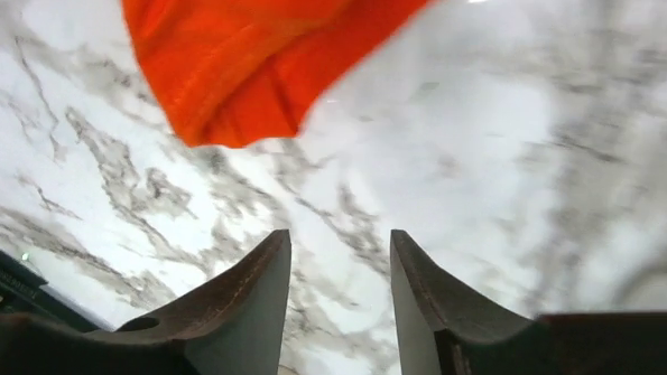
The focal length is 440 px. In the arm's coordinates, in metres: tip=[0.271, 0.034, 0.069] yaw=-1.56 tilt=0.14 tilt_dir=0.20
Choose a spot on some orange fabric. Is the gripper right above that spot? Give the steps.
Orange fabric: at (250, 6)
Where the gripper would land: (345, 140)
Offset right in the picture ≈ -0.027 m
Offset up in the picture ≈ 0.064 m
Picture right, in the arm's axes = (cos(yaw), sin(yaw)) = (cos(-1.56), sin(-1.56)) = (0.011, -1.000)
Picture up, in the arm's axes = (-sin(yaw), cos(yaw)) = (1.000, 0.011)
Move = offset right × picture right + offset up × picture up = -0.027 × (0.011, -1.000) + 0.064 × (1.000, 0.011) = (0.064, 0.028) m
Goal = tip + move = (0.271, 0.034) + (0.064, 0.028) = (0.335, 0.062) m
Length of the move = √(0.064² + 0.028²) = 0.070 m
Lined up (within 0.02 m)? 0.070 ≥ 0.02, so no
